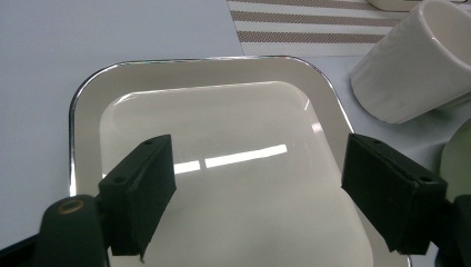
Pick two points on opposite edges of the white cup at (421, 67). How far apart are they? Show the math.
Real size ≈ 5.9 cm
Opposite edges: (389, 32), (452, 99)
Size in pixels = √((452 - 389)² + (99 - 32)²) = 92 px
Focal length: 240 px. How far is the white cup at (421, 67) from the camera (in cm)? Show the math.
Depth = focal length · real size / size in pixels = 240 · 5.9 / 92 = 15.4 cm
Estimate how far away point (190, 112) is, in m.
0.148
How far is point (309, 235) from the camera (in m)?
0.137
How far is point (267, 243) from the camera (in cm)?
13.0
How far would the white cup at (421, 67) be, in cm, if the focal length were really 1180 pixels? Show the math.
Depth = focal length · real size / size in pixels = 1180 · 5.9 / 92 = 75.7 cm
